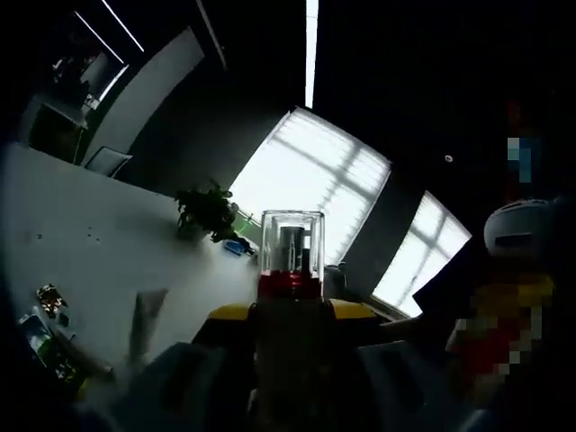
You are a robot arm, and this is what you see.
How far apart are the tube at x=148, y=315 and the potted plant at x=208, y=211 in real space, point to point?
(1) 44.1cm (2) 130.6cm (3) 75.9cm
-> 3
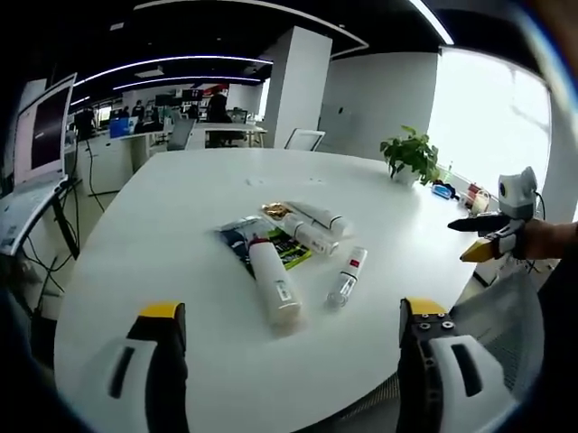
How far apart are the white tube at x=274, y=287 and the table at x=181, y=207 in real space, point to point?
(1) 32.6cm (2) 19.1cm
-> 1
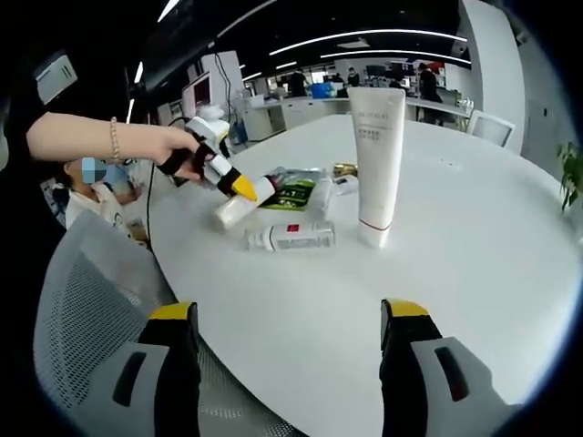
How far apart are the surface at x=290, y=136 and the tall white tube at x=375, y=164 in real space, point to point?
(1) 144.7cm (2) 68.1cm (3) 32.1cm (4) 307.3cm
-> 2
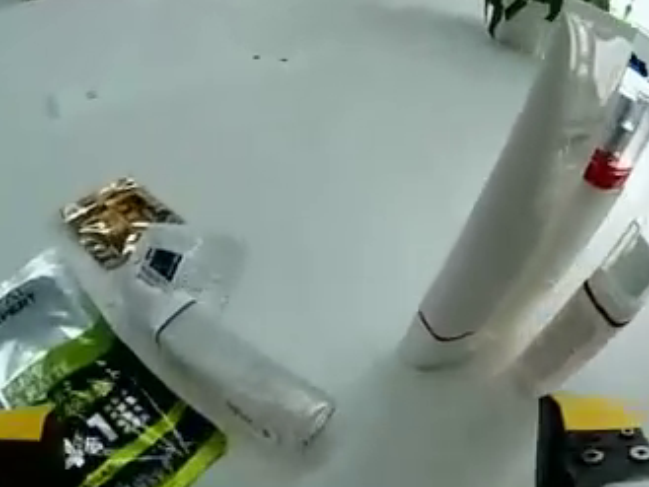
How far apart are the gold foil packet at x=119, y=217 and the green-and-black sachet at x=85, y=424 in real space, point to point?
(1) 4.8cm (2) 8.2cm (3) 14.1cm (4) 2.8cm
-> 3
